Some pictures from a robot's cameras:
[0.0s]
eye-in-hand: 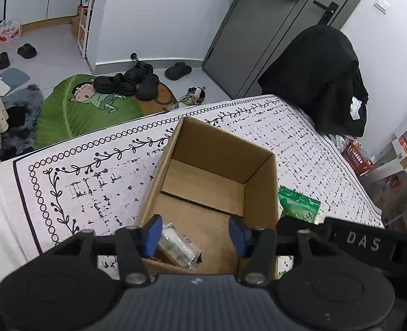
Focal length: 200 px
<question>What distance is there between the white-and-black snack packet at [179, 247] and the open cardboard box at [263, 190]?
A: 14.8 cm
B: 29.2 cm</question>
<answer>A</answer>
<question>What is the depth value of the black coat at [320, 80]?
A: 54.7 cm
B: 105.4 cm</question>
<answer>A</answer>
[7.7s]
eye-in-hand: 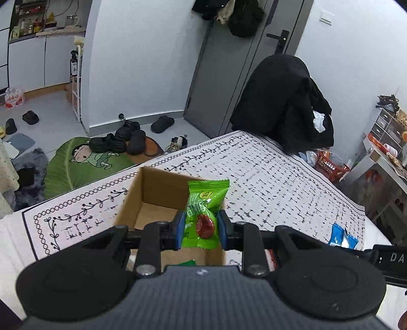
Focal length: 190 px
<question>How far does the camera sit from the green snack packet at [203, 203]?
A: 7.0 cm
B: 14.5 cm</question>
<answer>B</answer>
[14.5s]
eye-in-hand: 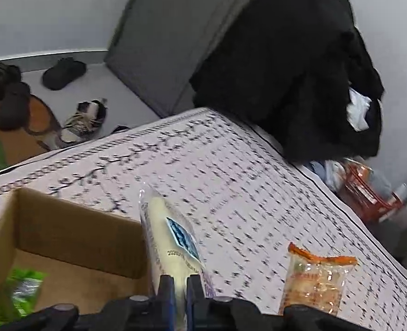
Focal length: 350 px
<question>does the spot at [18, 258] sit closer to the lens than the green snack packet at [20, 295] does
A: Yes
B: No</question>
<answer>B</answer>
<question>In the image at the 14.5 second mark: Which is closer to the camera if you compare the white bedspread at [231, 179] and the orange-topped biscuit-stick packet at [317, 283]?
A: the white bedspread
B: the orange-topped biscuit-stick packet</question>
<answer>B</answer>
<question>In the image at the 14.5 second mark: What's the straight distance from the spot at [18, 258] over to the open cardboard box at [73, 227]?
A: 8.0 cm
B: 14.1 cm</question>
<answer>A</answer>
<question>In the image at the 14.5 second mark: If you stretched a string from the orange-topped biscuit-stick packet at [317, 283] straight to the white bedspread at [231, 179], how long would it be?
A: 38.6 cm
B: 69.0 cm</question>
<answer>A</answer>
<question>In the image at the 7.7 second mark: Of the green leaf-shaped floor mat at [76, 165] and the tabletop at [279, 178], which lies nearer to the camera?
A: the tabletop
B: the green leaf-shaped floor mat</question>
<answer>A</answer>
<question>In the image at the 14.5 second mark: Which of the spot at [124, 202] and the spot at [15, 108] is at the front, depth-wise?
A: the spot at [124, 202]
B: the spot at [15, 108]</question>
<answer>A</answer>
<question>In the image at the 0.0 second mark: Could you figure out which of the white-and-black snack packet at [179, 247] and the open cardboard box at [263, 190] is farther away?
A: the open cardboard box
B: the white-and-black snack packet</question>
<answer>A</answer>
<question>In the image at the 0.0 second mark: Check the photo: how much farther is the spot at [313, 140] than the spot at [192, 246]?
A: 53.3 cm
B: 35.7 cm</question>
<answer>B</answer>
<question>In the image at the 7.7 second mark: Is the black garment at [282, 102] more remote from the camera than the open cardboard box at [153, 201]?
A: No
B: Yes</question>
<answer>B</answer>
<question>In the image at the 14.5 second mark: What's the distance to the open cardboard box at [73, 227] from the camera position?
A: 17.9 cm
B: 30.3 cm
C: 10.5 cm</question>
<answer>B</answer>
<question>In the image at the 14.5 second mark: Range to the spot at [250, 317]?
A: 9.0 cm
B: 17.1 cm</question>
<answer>A</answer>
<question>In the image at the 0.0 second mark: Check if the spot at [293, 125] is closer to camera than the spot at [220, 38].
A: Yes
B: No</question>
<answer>A</answer>
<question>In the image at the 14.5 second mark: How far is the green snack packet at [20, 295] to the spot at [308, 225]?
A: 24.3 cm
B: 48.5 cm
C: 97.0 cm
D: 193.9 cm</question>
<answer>B</answer>
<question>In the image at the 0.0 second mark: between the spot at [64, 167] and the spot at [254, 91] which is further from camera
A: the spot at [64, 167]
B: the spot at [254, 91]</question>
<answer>B</answer>
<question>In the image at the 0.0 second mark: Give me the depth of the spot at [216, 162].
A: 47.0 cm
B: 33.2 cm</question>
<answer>B</answer>
